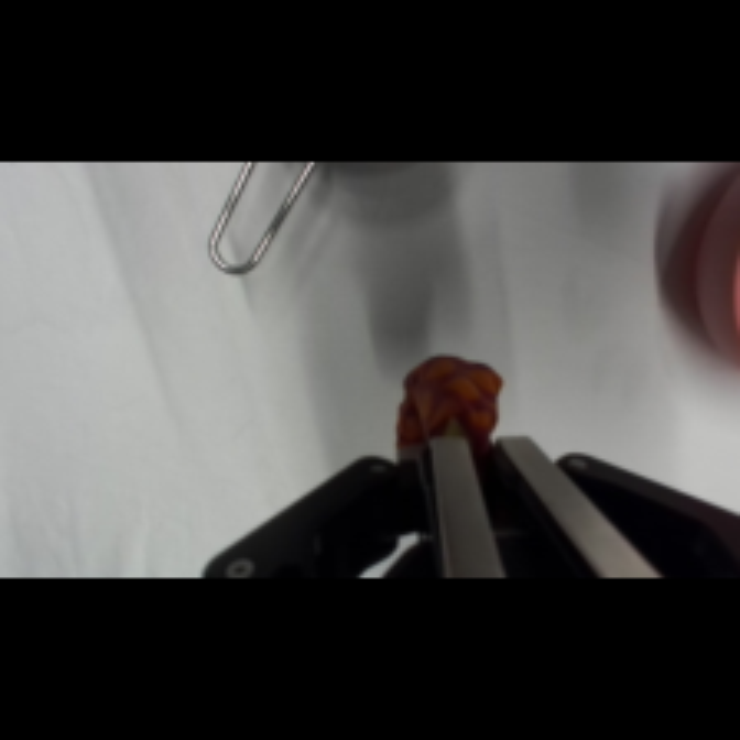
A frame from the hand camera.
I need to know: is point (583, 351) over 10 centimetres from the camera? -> yep
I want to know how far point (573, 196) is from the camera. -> approx. 24.6 centimetres
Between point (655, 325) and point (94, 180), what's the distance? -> approx. 37.5 centimetres
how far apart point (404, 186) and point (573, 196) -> approx. 10.4 centimetres
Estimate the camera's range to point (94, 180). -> approx. 25.2 centimetres
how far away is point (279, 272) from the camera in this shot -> approx. 26.3 centimetres
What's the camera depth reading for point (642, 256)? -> approx. 25.3 centimetres
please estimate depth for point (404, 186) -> approx. 24.7 centimetres
